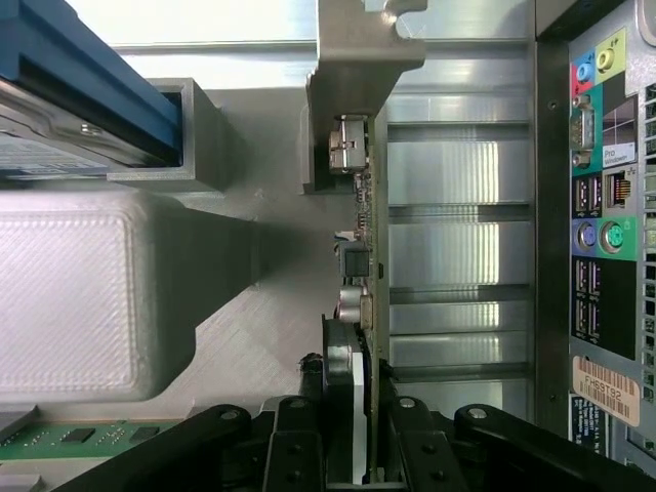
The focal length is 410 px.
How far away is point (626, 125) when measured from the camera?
5.78 inches

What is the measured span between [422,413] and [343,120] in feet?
0.266

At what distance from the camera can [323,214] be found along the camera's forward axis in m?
0.190

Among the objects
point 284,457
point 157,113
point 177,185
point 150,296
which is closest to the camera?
point 150,296

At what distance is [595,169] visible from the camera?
16.3 cm

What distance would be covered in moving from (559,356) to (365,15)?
0.176 meters

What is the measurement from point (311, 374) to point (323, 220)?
7.8 cm

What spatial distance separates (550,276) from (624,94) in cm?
7.8

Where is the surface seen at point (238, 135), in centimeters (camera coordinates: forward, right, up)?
(18.9, -4.2, 5.4)

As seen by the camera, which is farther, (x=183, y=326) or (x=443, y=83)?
(x=443, y=83)

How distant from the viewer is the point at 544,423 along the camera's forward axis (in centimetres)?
18.6

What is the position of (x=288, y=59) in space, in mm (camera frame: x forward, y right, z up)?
(193, -19, 92)

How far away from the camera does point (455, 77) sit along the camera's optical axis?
195 mm

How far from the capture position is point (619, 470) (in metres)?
0.078

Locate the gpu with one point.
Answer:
(366, 241)

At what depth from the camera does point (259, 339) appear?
0.192 meters

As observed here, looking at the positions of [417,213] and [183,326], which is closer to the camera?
[183,326]

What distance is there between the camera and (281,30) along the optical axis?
192 mm
